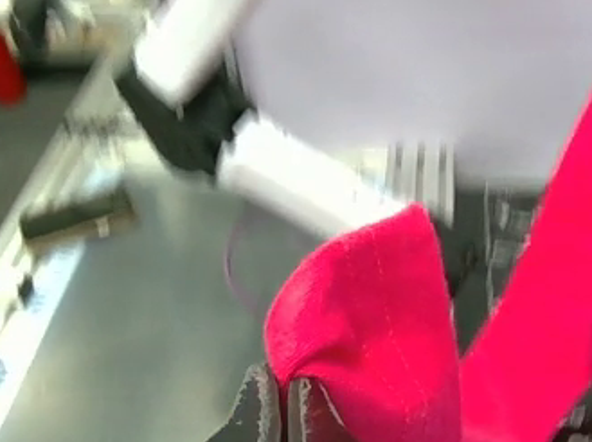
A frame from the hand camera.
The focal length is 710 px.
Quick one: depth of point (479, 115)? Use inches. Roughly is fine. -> 37 in
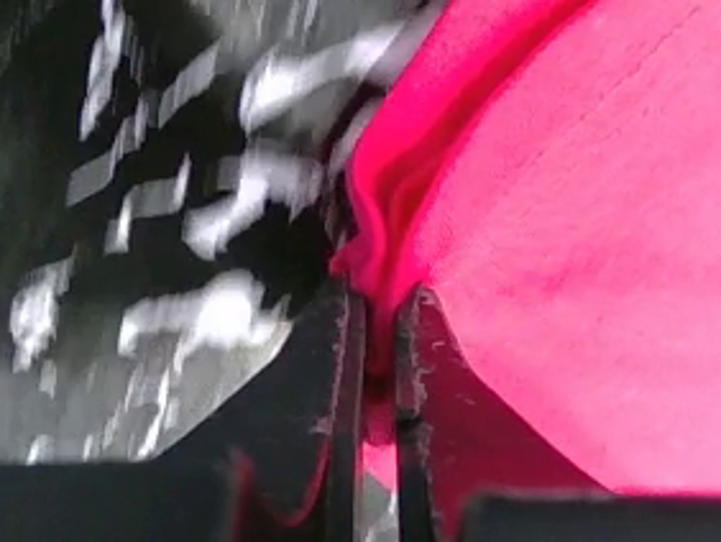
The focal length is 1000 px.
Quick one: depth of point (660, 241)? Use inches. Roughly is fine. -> 6 in
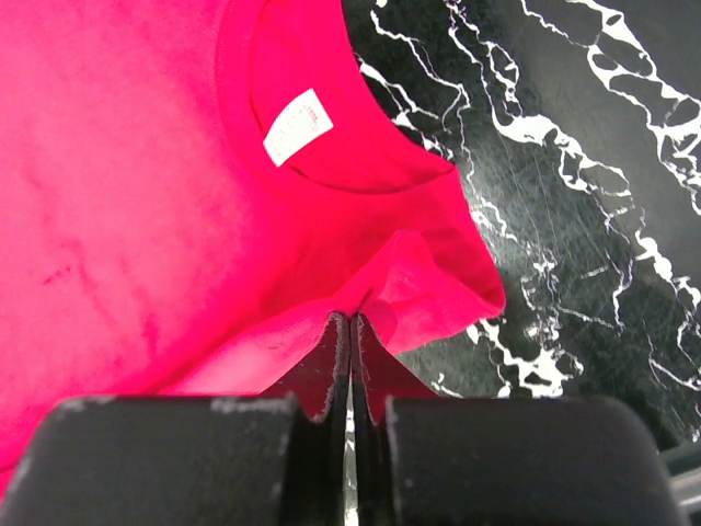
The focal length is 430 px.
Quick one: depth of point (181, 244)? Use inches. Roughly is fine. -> 11 in
